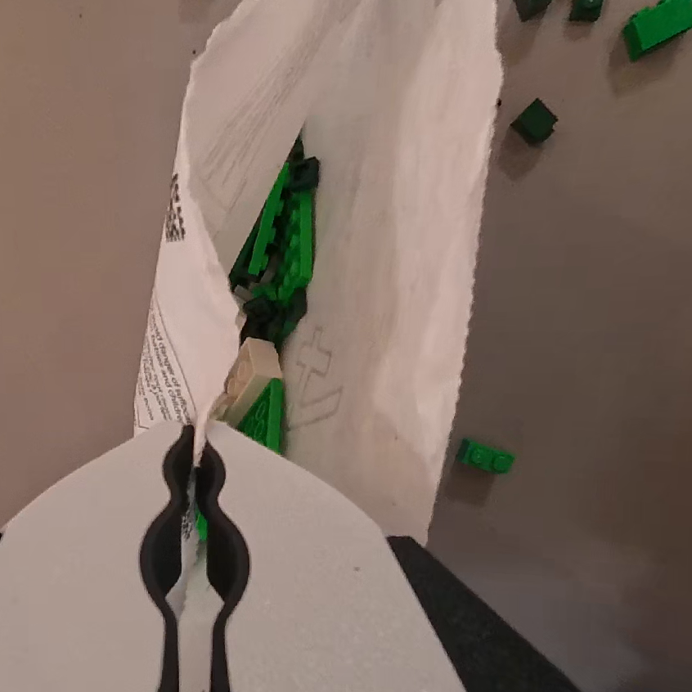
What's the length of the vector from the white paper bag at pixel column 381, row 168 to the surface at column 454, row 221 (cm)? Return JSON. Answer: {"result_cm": 2.3}
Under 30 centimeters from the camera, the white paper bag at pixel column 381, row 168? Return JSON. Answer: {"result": true}
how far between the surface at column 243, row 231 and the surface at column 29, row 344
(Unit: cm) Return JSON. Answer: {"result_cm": 12.3}
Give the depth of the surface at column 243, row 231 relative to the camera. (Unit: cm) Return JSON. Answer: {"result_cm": 16.9}
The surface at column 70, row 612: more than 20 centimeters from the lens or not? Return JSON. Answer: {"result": false}
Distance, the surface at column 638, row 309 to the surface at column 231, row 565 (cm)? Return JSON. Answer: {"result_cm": 20.5}
